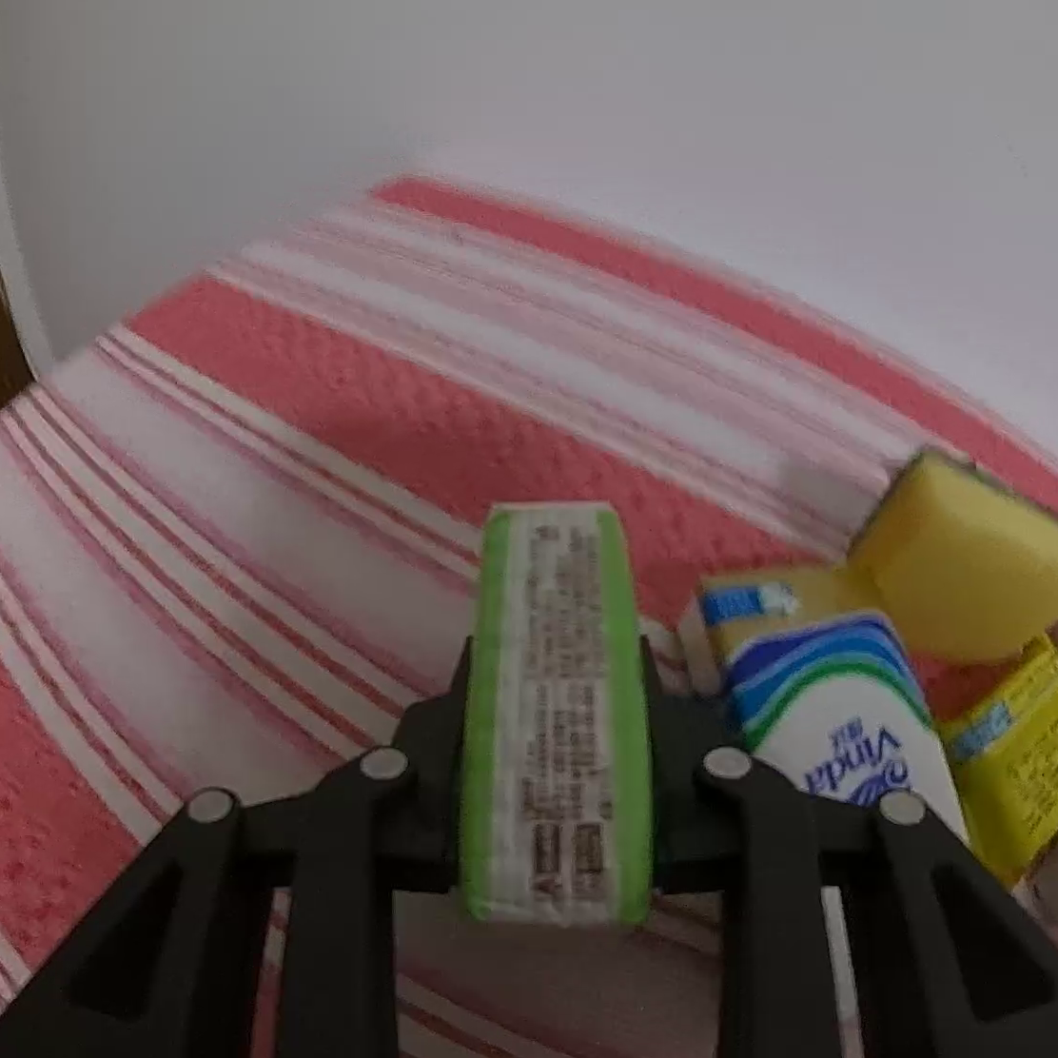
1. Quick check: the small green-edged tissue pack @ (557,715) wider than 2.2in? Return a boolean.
false
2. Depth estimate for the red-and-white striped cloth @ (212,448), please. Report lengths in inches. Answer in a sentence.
The range from the camera to the red-and-white striped cloth @ (212,448) is 7.5in.
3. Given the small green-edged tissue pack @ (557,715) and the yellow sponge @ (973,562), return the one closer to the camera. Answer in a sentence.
Between the small green-edged tissue pack @ (557,715) and the yellow sponge @ (973,562), the one more in the foreground is the small green-edged tissue pack.
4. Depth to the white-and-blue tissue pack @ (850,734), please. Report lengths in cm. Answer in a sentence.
The camera sees the white-and-blue tissue pack @ (850,734) at a depth of 10.7cm.
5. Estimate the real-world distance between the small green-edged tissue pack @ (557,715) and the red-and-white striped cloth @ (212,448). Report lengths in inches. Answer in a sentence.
Measured in 3D, the distance from the small green-edged tissue pack @ (557,715) to the red-and-white striped cloth @ (212,448) is 7.0in.
